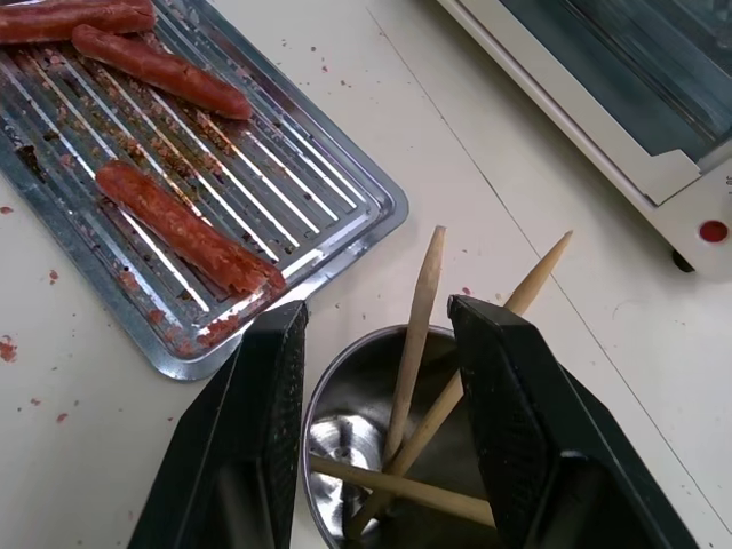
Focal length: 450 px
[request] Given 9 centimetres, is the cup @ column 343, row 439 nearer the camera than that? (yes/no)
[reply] No.
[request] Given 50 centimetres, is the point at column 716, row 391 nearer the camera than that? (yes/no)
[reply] Yes.
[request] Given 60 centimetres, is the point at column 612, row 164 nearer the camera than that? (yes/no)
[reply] Yes.
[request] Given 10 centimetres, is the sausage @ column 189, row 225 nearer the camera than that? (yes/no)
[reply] No.
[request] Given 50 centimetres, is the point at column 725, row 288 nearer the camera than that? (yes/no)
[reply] Yes.
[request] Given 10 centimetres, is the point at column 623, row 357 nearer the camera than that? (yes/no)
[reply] No.
